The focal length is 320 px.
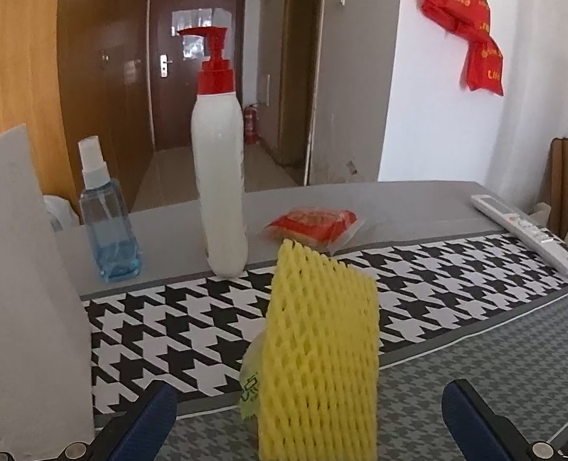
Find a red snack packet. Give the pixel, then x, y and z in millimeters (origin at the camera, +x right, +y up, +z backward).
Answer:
[314, 225], at (29, 5, -304)

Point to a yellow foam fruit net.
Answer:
(321, 369)

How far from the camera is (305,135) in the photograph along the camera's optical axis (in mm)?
2734

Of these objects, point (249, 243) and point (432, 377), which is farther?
point (249, 243)

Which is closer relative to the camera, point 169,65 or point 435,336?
point 435,336

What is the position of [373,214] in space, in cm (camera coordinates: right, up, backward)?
(10.6, 2.0, -37.4)

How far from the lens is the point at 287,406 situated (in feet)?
0.41

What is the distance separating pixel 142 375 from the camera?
180mm

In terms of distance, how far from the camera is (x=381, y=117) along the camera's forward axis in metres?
1.27

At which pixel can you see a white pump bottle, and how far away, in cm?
[219, 176], 22.6 cm

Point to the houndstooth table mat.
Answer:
[488, 373]

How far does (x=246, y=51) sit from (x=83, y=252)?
11.720ft

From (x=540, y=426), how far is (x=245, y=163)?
2.99 meters

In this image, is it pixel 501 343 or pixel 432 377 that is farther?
pixel 501 343

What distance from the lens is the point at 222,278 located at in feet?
0.88

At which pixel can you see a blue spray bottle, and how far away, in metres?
(108,228), 0.246 metres

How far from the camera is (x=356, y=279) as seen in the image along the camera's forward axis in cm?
17.8

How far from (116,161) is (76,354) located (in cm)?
195.7

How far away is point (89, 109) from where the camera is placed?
129.3 cm

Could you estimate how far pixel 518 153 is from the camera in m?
1.49

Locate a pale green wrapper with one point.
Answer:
[250, 389]

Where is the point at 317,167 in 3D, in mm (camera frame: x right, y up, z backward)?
(208, 409, -2056)

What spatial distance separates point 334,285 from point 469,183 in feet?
1.61
